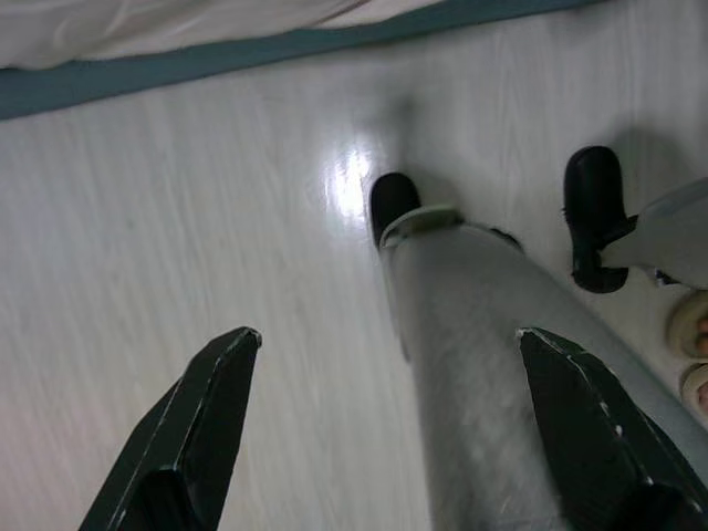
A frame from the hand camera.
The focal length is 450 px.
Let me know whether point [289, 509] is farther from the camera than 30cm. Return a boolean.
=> True
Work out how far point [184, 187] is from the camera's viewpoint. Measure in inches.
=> Estimated at 25.2in.
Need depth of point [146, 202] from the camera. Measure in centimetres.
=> Close to 65.0cm.
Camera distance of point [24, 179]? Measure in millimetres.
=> About 654mm from the camera.
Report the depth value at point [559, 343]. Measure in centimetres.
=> 9.7cm.
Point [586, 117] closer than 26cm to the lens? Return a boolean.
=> False
